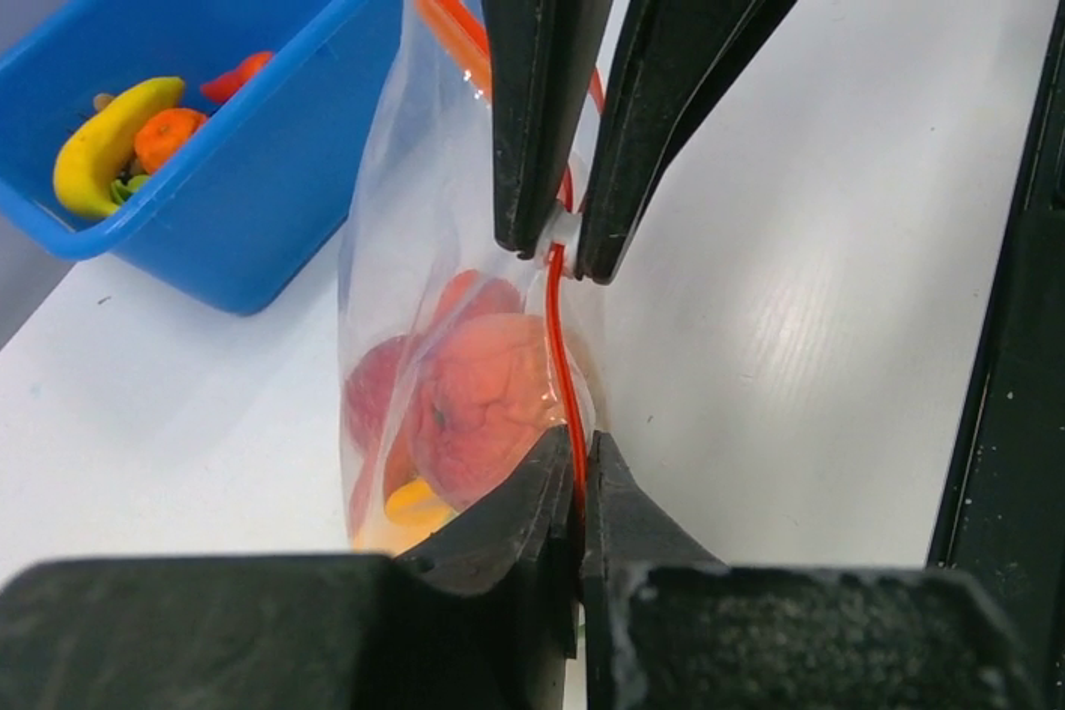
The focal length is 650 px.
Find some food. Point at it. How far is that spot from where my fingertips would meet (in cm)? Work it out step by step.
Where the fingertips would meet: at (585, 441), depth ~ 14.9 cm
Food: at (173, 124), depth ~ 52.8 cm
Ahead = object depth - fingertip depth = 52.8 - 14.9 = 37.9 cm
Right of the fingertips ~ -34.9 cm
Down from the fingertips ~ -21.7 cm
Distance = sqrt(ahead**2 + right**2 + down**2) = sqrt(37.9**2 + (-34.9)**2 + (-21.7)**2) = 55.9 cm
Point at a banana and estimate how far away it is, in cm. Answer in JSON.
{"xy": [94, 157], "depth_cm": 51.1}
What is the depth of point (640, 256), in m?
0.405
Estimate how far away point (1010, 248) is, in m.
0.341
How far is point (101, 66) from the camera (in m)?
0.549
